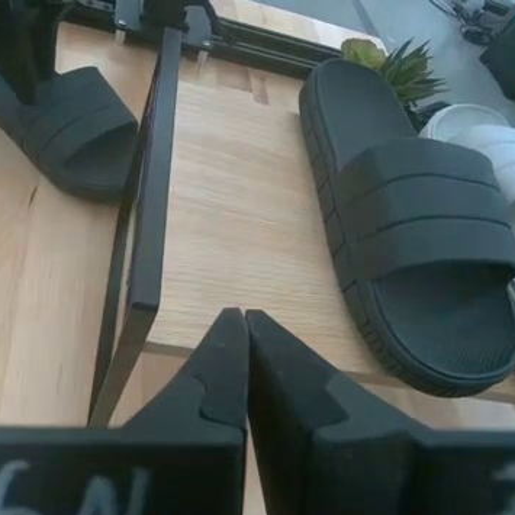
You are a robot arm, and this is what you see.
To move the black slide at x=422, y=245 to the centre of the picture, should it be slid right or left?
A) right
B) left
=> B
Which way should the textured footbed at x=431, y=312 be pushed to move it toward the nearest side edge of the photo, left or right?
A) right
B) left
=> A
